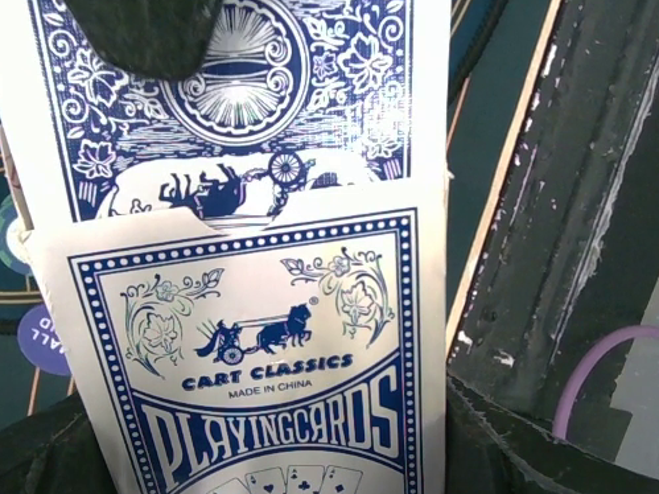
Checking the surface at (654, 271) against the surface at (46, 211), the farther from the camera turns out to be the surface at (654, 271).
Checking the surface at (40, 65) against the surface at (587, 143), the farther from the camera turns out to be the surface at (587, 143).
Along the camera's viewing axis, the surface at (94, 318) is 4 inches out.
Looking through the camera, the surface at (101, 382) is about 4 inches away.
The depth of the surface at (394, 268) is 4 inches.
